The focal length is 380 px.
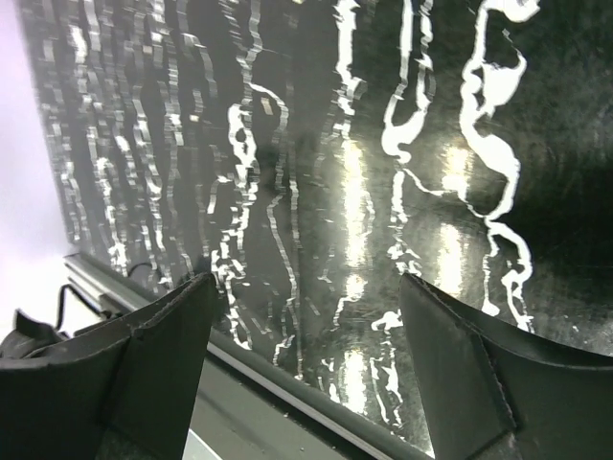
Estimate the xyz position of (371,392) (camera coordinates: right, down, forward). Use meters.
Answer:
(0.039, 0.100, 0.237)

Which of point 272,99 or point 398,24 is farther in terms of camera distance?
point 272,99

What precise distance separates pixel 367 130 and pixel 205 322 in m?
0.12

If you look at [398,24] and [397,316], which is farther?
[397,316]

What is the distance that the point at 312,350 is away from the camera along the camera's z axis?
0.877ft

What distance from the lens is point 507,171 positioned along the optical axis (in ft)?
0.51

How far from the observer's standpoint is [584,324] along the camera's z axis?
14.8cm

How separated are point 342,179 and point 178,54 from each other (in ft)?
0.62

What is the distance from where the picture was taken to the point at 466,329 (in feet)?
0.29

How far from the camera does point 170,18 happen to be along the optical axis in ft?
0.98

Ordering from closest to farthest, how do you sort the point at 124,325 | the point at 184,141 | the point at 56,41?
the point at 124,325 → the point at 184,141 → the point at 56,41

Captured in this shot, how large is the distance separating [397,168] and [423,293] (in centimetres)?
8.7

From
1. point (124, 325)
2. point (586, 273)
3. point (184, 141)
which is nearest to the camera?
point (124, 325)

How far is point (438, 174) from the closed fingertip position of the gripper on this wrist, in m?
0.08

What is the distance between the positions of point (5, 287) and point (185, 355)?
0.75 metres

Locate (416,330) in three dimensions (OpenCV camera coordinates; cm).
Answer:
(3.6, 3.3, 12.9)

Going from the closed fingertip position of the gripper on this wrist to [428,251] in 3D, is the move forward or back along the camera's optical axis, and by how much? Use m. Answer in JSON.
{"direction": "forward", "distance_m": 0.039}

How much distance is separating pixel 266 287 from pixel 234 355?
0.340 feet

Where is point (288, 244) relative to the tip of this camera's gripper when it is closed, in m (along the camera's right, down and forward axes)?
(-0.013, -0.012, 0.111)

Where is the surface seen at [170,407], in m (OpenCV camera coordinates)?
(-0.039, 0.048, 0.103)

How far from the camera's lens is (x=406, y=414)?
221 millimetres

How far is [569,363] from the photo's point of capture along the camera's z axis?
2.49 inches

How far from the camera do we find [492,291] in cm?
17.0

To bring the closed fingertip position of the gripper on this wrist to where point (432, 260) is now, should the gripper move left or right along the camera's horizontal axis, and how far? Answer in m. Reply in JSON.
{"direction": "right", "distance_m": 0.063}

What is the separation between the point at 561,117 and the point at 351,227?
11.3 cm

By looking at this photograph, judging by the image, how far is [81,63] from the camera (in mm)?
446

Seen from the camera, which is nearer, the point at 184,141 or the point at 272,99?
the point at 272,99
